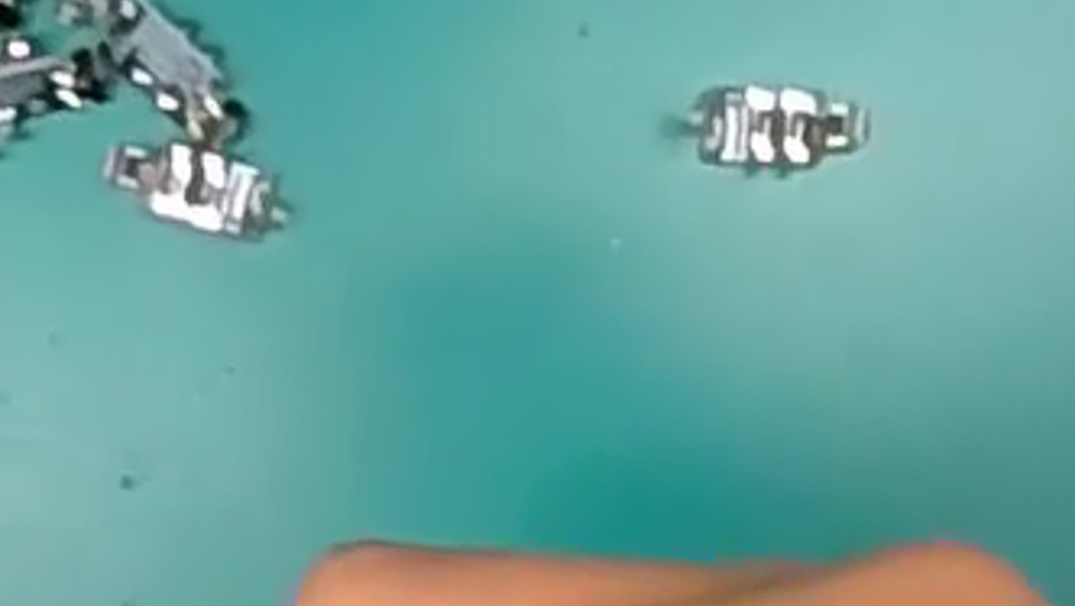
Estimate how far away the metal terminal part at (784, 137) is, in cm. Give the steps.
Edge pixels: (676, 126), (868, 136)
True size ≈ 2.9 cm
Apparent size = √((868 - 676)² + (136 - 126)²) = 192 px
Focal length ≈ 1970 px
Depth = focal length × true size / apparent size = 1970 × 2.9 / 192 = 29.8 cm
